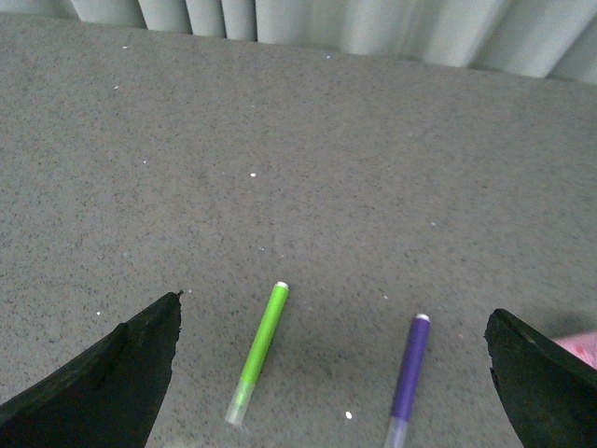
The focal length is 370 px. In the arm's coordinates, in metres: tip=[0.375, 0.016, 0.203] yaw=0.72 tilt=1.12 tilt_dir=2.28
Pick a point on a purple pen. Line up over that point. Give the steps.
Purple pen: pixel (420, 329)
Spot straight below the gripper: (291, 425)
Error right in the picture ≈ 0.119 m
Error up in the picture ≈ 0.082 m
Picture right, in the arm's axes = (cos(yaw), sin(yaw)) = (cos(0.72), sin(0.72)) = (0.752, 0.659)
Picture up, in the arm's axes = (-sin(yaw), cos(yaw)) = (-0.659, 0.752)
Move = error right × picture right + error up × picture up = 0.119 × (0.752, 0.659) + 0.082 × (-0.659, 0.752) = (0.035, 0.140) m
Goal = tip + move = (0.375, 0.016) + (0.035, 0.140) = (0.410, 0.156) m
Distance to move = √(0.035² + 0.140²) = 0.144 m
Lined up already (within 0.02 m)? 0.144 ≥ 0.02, so no
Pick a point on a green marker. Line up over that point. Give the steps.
Green marker: pixel (235, 414)
Spot straight below the gripper: (291, 425)
Error right in the picture ≈ -0.049 m
Error up in the picture ≈ 0.007 m
Picture right, in the arm's axes = (cos(yaw), sin(yaw)) = (cos(0.72), sin(0.72)) = (0.752, 0.659)
Picture up, in the arm's axes = (-sin(yaw), cos(yaw)) = (-0.659, 0.752)
Move = error right × picture right + error up × picture up = -0.049 × (0.752, 0.659) + 0.007 × (-0.659, 0.752) = (-0.041, -0.027) m
Goal = tip + move = (0.375, 0.016) + (-0.041, -0.027) = (0.334, -0.011) m
Distance to move = √((-0.041)² + (-0.027)²) = 0.049 m
Lined up already (within 0.02 m)? 0.049 ≥ 0.02, so no
